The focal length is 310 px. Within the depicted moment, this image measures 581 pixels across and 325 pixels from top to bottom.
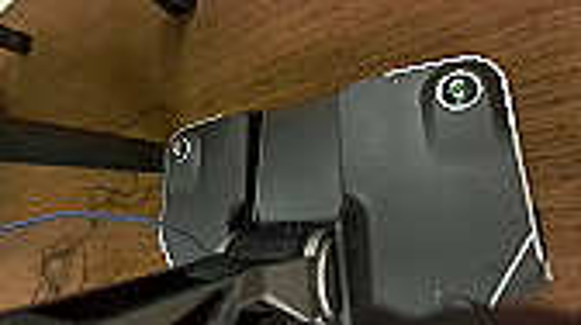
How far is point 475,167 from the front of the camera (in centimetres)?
41.1

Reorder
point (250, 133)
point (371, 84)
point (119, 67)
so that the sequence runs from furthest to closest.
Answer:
1. point (119, 67)
2. point (250, 133)
3. point (371, 84)

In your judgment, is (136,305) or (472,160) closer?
(136,305)

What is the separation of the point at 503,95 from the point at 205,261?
43.2cm

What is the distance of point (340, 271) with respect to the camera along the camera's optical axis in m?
0.42

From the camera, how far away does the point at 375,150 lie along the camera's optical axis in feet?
1.55

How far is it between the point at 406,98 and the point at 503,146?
141 millimetres

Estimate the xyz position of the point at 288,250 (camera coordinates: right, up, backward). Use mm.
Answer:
(-2, -116, -411)

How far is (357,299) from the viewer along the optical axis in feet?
1.42

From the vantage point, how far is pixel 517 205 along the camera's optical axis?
38.1 cm

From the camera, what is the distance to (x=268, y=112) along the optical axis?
2.162 ft

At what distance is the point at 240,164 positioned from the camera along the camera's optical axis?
1.988ft

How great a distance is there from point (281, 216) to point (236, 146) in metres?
0.17

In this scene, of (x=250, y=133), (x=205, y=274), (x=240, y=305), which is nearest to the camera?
(x=240, y=305)

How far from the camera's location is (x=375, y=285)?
43.2 centimetres

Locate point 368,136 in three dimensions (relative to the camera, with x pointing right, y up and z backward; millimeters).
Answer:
(121, 40, -483)

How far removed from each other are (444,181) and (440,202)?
0.03 m

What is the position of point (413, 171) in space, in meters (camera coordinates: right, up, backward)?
(0.175, -0.013, -0.445)

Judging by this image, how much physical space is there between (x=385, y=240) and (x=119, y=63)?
3.306 feet

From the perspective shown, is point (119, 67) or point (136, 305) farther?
point (119, 67)

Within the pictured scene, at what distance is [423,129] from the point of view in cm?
44.8

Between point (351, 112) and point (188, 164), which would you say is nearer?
point (351, 112)

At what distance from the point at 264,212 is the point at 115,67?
2.619 feet
